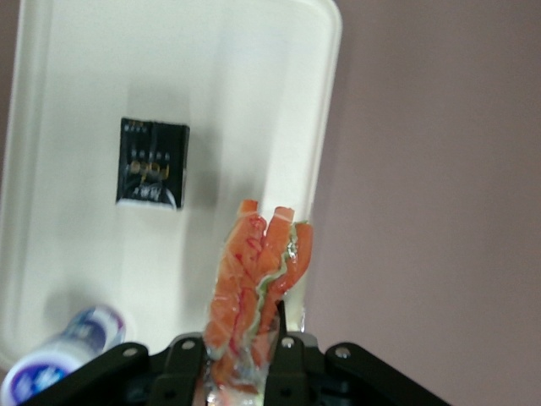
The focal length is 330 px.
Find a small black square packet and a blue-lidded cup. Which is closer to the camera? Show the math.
Small black square packet: pixel (152, 172), depth ≈ 27.0 cm
Blue-lidded cup: pixel (59, 368), depth ≈ 22.1 cm
Depths: 22.1 < 27.0
Closer: blue-lidded cup
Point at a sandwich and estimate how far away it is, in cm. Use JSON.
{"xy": [258, 288], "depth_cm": 13.9}
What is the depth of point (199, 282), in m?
0.311
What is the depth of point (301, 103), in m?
0.311
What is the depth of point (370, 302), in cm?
33.6
